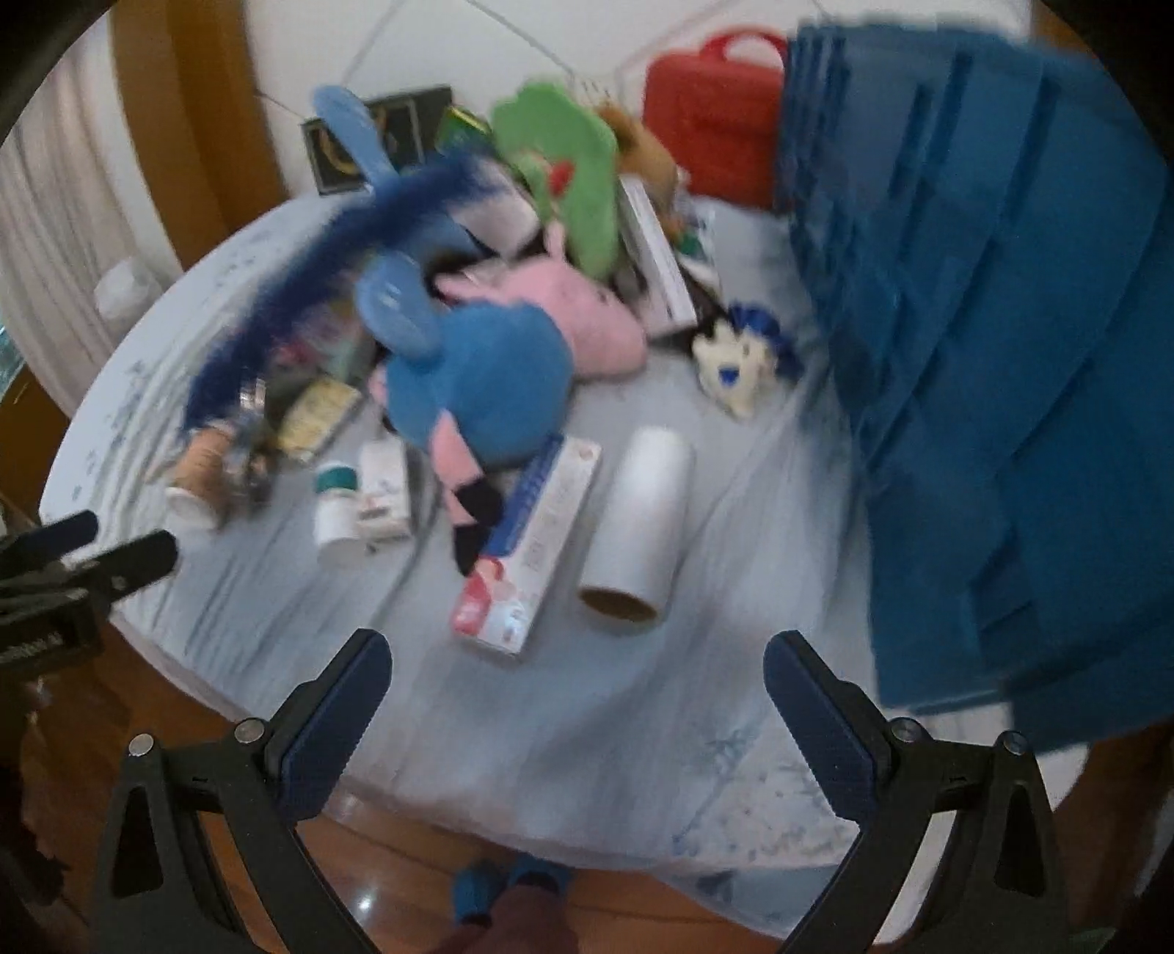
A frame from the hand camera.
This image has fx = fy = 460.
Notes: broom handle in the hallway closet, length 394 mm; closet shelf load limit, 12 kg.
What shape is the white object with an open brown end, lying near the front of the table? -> It is a cylinder.
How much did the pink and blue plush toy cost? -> Can't tell from the photo.
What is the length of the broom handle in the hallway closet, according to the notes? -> 394 mm
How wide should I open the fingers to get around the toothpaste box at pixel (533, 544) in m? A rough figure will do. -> 0.04 metres.
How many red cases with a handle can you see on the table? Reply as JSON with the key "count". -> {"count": 1}
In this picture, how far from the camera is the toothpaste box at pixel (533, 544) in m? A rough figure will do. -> 0.23 metres.
